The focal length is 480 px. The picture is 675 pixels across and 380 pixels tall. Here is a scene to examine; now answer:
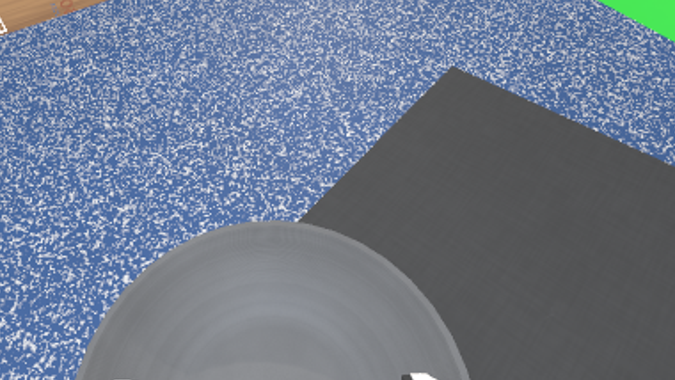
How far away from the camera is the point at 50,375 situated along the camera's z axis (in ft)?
0.737

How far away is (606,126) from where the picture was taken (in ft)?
1.129

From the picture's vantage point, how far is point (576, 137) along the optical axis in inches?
13.25

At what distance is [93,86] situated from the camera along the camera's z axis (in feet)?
1.112

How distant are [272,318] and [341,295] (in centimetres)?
3.7

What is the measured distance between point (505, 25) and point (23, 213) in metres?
0.378

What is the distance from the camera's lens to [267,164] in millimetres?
308

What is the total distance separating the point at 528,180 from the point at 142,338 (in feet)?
0.772

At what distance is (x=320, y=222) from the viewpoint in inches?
11.24

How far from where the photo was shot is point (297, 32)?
0.387m

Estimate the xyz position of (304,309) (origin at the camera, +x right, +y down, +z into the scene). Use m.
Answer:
(-0.018, 0.059, 0.247)

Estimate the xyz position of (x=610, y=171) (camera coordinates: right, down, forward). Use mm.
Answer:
(159, -13, 322)

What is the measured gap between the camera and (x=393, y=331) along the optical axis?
23.3 cm
